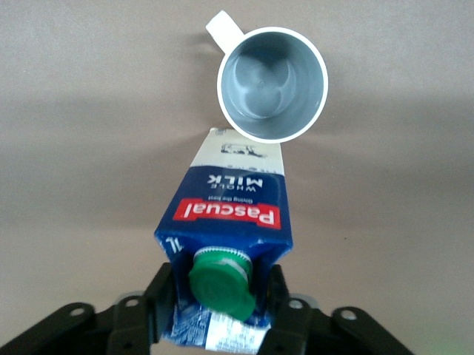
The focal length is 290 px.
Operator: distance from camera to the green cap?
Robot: Approx. 5.1 in.
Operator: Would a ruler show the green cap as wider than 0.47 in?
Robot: Yes.
